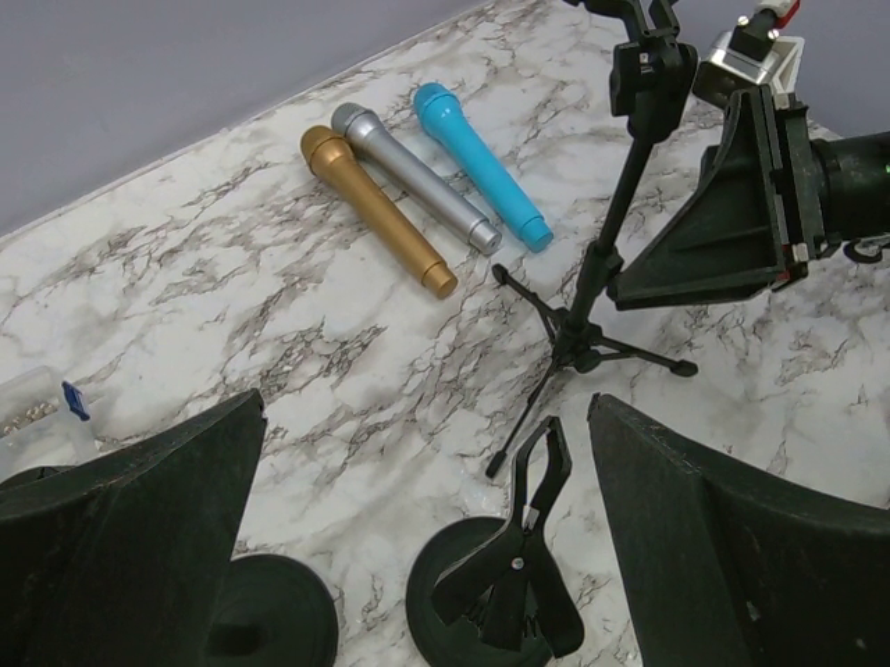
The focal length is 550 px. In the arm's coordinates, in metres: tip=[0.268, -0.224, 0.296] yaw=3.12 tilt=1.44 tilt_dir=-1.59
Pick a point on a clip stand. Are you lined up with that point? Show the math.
Clip stand: at (495, 607)
Spot straight below the gripper: (440, 574)
Error right in the image ≈ 0.022 m
Error up in the image ≈ -0.043 m
Image right, in the arm's axes = (cos(yaw), sin(yaw)) = (cos(3.12), sin(3.12)) = (-1.000, 0.022)
Image up, in the arm's axes = (-sin(yaw), cos(yaw)) = (-0.022, -1.000)
Move = error right · image right + error up · image up = 0.022 · (-1.000, 0.022) + (-0.043) · (-0.022, -1.000) = (-0.021, 0.043) m
Goal = tip + move = (0.268, -0.224) + (-0.021, 0.043) = (0.247, -0.181) m
Length of the move = √((-0.021)² + 0.043²) = 0.048 m
Lined up (within 0.02 m)? 0.048 ≥ 0.02, so no
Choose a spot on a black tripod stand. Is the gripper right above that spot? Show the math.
Black tripod stand: at (654, 68)
Spot straight below the gripper: (440, 574)
Error right in the image ≈ 0.092 m
Error up in the image ≈ 0.151 m
Image right, in the arm's axes = (cos(yaw), sin(yaw)) = (cos(3.12), sin(3.12)) = (-1.000, 0.022)
Image up, in the arm's axes = (-sin(yaw), cos(yaw)) = (-0.022, -1.000)
Move = error right · image right + error up · image up = 0.092 · (-1.000, 0.022) + 0.151 · (-0.022, -1.000) = (-0.095, -0.149) m
Goal = tip + move = (0.268, -0.224) + (-0.095, -0.149) = (0.173, -0.373) m
Length of the move = √((-0.095)² + (-0.149)²) = 0.177 m
Lined up (within 0.02 m)? 0.177 ≥ 0.02, so no
